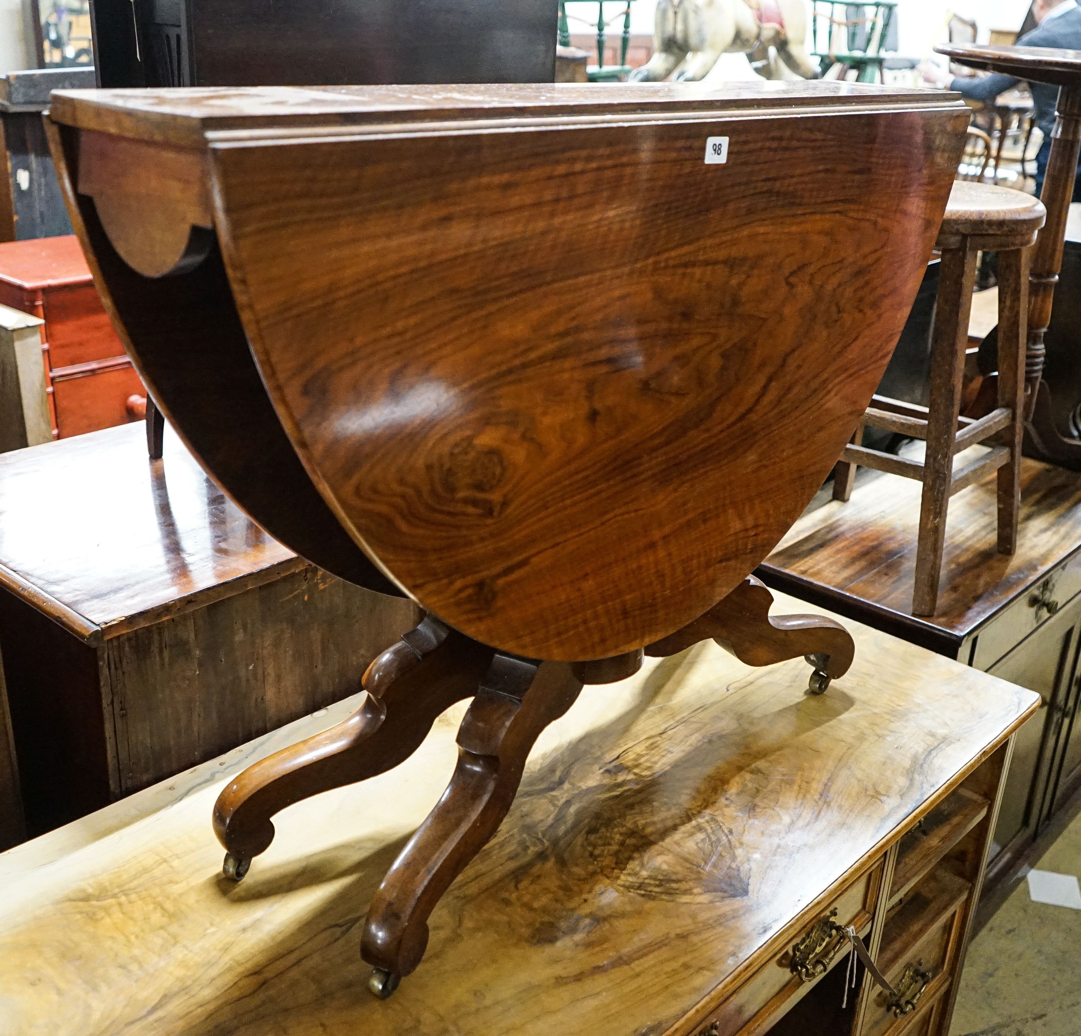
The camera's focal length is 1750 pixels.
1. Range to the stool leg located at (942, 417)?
That's 2.541 m.
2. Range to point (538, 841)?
That's 1.937 m.
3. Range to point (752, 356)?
That's 1.790 m.
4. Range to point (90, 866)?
That's 1.869 m.
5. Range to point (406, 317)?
That's 1.468 m.
